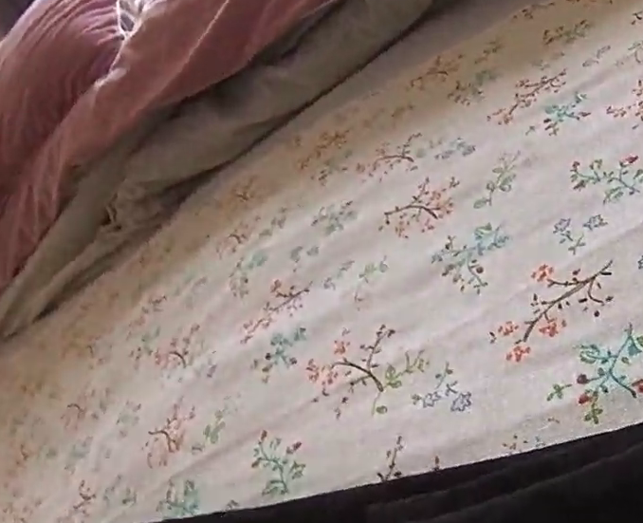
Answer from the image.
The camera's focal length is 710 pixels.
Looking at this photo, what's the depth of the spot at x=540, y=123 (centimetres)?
It's 40.2 centimetres away.
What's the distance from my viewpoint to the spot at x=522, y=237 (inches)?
Around 13.3 inches.
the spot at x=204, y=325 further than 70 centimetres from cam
nope
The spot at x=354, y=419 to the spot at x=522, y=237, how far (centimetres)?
Straight line: 11.9 centimetres.
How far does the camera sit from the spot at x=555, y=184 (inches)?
It's roughly 13.7 inches from the lens.
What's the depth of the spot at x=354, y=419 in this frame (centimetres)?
Its depth is about 32.6 centimetres.
